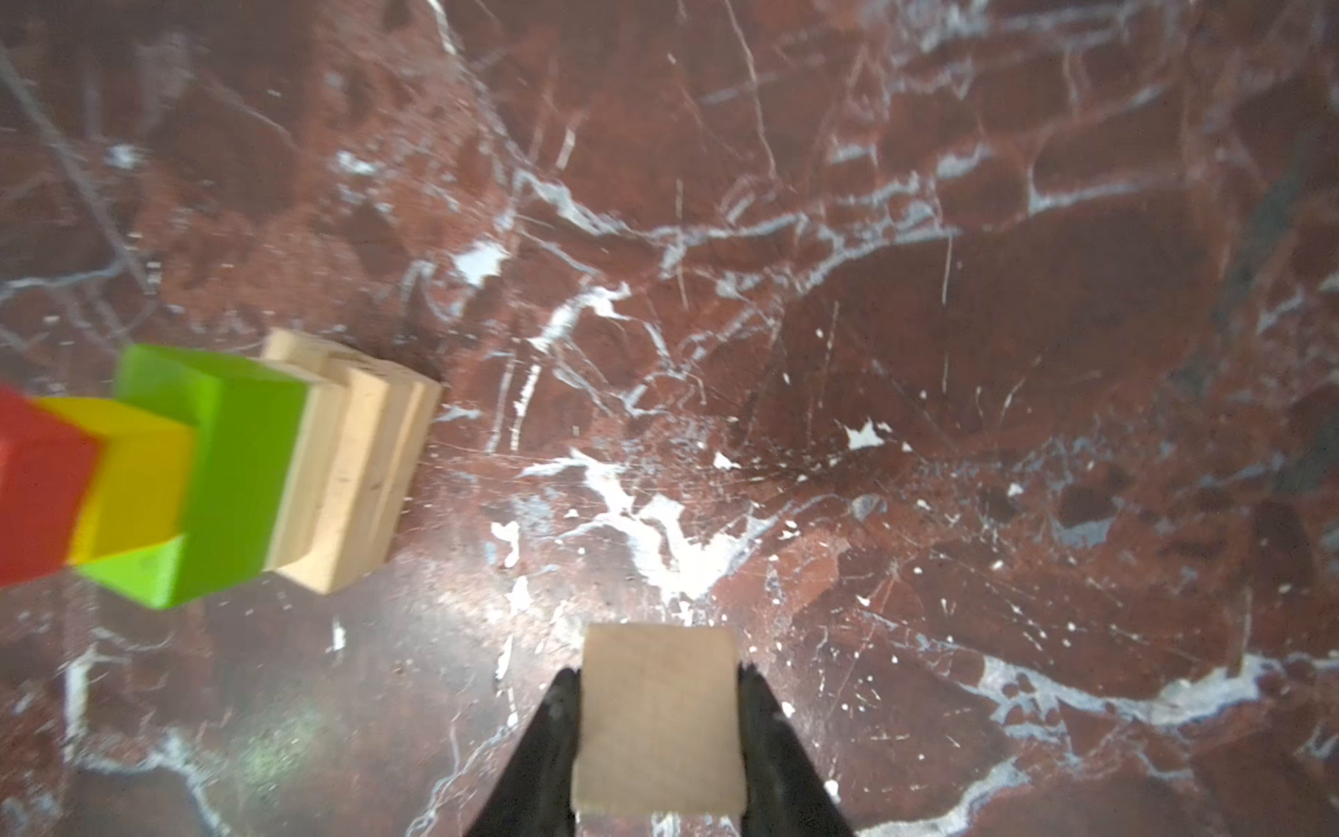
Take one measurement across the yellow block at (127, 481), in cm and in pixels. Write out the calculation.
True span: about 3.5 cm
Edge pixels: (113, 400), (140, 548)
Span in the image = sqrt((140 - 113)^2 + (548 - 400)^2) = 150 px
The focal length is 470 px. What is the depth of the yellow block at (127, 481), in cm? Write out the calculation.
Depth = focal length * true span / span in the image = 470 * 3.5 / 150 = 11.0 cm
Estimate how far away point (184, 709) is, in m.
0.212
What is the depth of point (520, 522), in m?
0.187
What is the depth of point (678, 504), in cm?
17.7
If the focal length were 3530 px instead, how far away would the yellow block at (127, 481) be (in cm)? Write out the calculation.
Depth = focal length * true span / span in the image = 3530 * 3.5 / 150 = 82.4 cm
